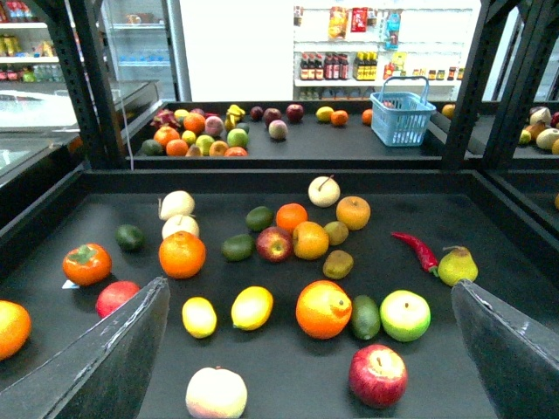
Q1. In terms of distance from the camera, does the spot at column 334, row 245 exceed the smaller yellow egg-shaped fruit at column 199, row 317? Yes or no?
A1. Yes.

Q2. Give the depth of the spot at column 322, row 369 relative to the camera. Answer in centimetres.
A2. 54.6

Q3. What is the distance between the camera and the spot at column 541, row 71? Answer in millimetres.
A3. 894

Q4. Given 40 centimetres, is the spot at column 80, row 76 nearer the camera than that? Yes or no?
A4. No.

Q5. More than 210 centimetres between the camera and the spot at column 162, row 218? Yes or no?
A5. No.

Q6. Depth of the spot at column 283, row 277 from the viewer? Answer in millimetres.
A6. 727

